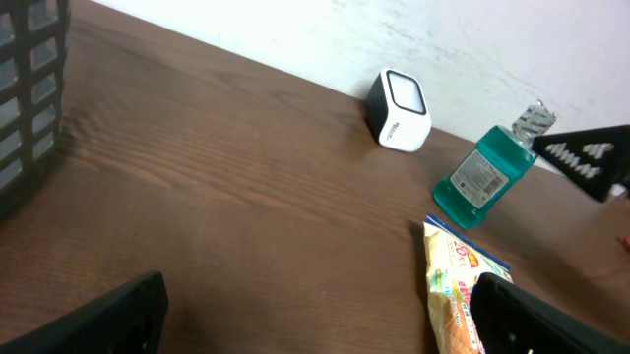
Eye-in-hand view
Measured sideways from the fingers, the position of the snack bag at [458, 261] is fourteen centimetres to the right.
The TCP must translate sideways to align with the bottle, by twenty-two centimetres to the right.
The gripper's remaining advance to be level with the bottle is twenty-eight centimetres.
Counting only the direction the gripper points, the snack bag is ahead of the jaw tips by eighteen centimetres.
